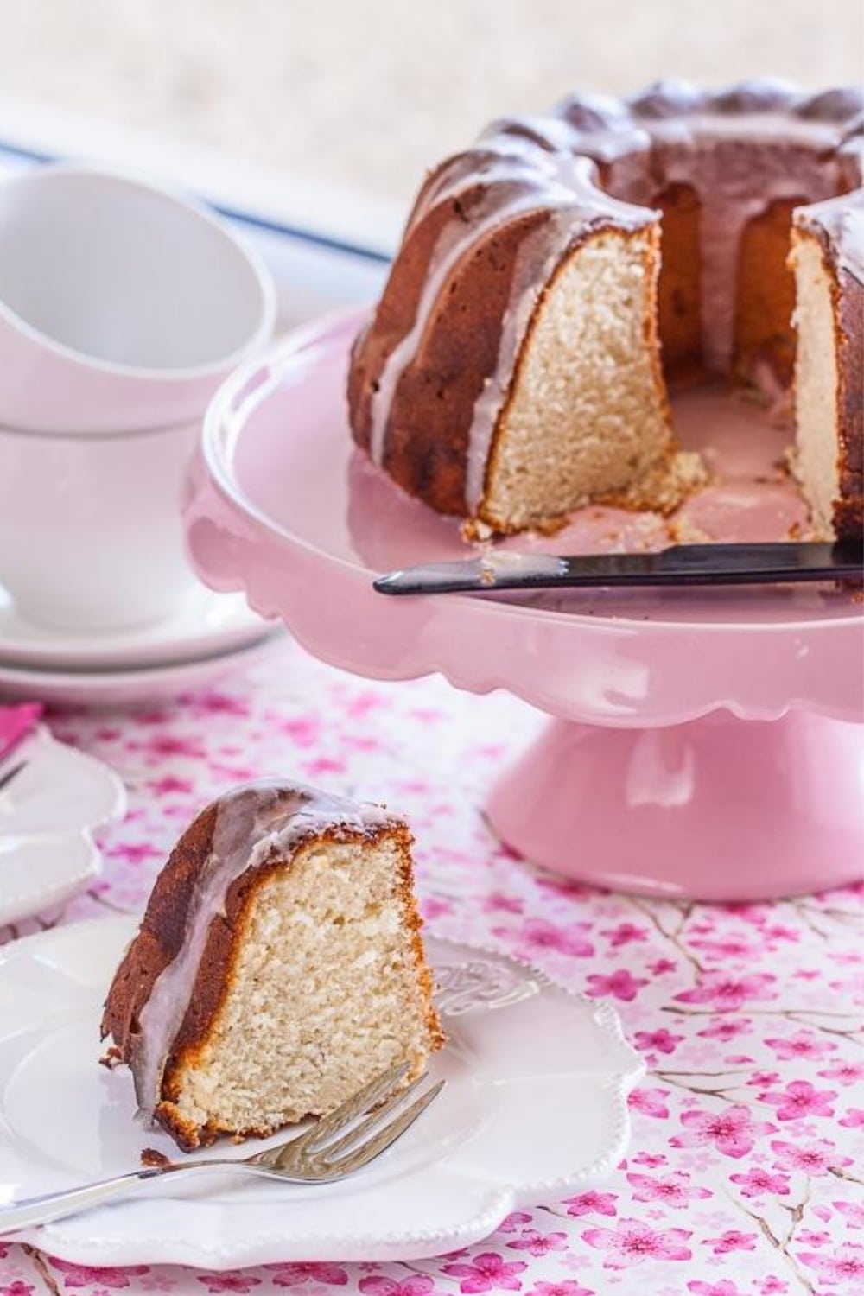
Would you mind estimating how wide the bundt cake located at [274, 966] is?
Options: 37.4cm | 8.1cm | 13.5cm | 22.5cm
8.1cm

what is distance of the bundt cake located at [274, 966] to the camera
Options: 41.3cm | 80.3cm
80.3cm

